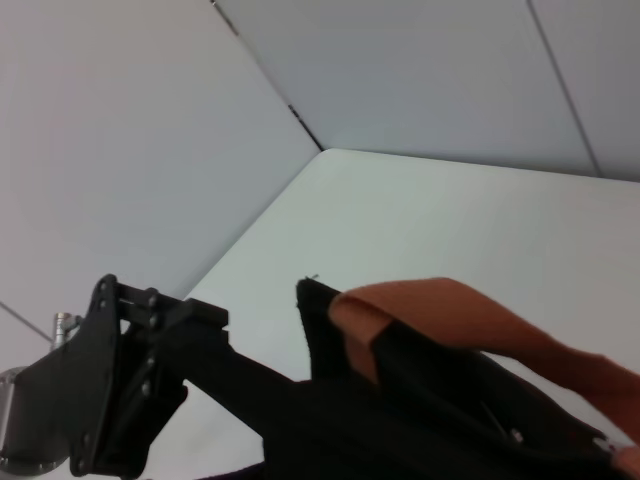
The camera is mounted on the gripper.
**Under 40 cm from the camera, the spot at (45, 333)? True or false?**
False

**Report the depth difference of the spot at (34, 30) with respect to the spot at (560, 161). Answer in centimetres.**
14.8 cm

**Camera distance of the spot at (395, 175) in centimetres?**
65.5 cm

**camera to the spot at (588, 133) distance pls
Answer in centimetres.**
42.0 cm

